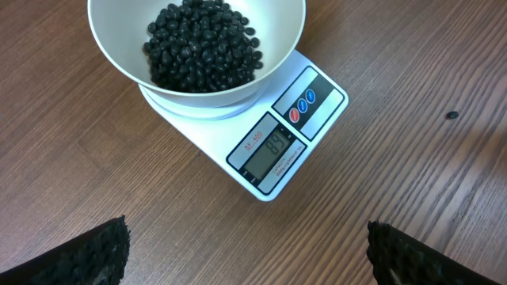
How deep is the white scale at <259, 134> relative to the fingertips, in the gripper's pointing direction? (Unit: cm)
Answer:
16.8 centimetres
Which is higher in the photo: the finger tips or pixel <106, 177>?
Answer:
pixel <106, 177>
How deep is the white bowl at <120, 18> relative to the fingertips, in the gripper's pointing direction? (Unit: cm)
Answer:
17.7 centimetres
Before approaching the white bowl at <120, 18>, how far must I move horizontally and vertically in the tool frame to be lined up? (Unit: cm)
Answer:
left 11.6 centimetres; up 7.2 centimetres
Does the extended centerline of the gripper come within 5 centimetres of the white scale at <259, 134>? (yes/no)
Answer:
yes
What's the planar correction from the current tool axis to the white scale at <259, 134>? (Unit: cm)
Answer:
right 0.6 centimetres; down 3.6 centimetres
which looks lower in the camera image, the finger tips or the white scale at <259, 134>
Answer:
the finger tips
